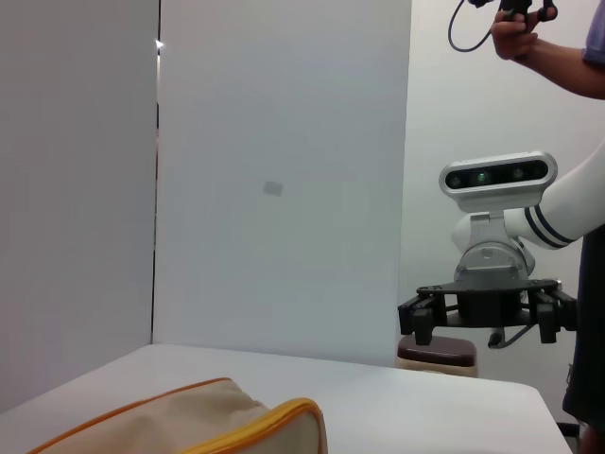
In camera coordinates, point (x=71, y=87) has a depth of 71.6 centimetres.
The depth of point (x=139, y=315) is 92.0 centimetres.
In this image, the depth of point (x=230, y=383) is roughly 36.7 centimetres.
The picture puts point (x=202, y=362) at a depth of 85.4 centimetres.
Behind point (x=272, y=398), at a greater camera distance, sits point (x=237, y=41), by 18.9 centimetres.
